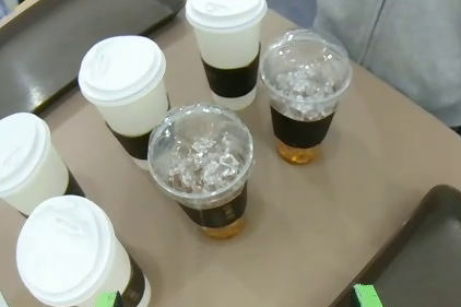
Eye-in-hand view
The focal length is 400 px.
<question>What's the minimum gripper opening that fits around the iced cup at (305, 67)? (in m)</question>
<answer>0.078 metres</answer>
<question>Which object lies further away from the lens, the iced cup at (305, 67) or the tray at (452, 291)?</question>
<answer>the tray</answer>
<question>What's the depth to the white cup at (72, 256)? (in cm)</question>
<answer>26.3 centimetres</answer>
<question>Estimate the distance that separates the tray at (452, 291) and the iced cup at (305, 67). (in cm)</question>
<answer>30.1 centimetres</answer>
